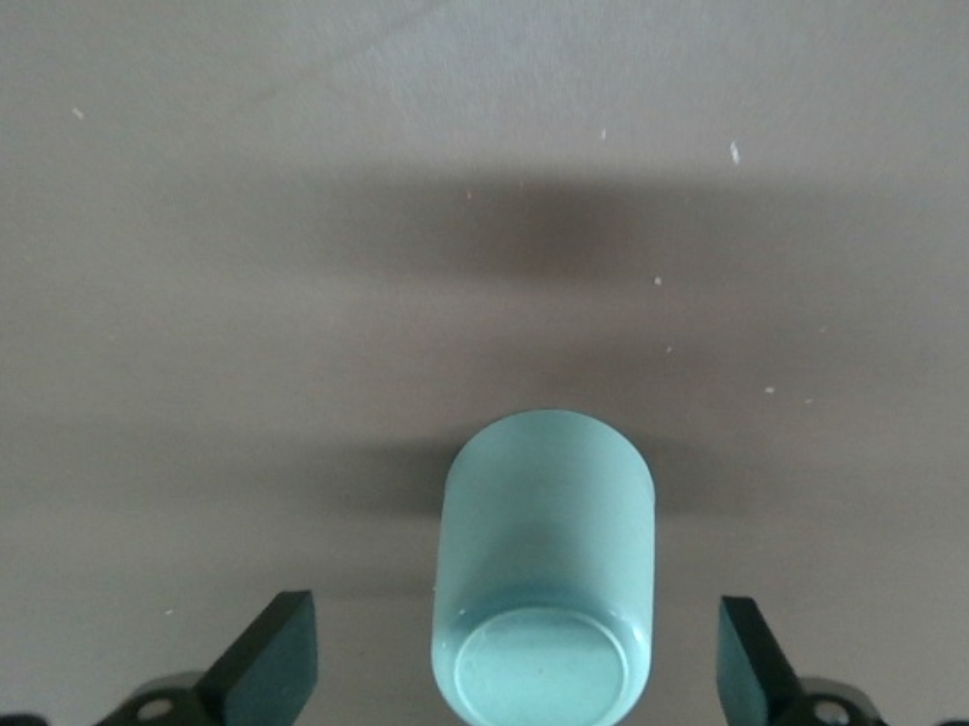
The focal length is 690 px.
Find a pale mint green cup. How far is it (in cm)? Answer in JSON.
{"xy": [548, 532], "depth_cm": 18.4}
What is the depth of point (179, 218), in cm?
21.3
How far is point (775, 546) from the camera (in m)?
0.256
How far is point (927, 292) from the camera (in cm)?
22.2
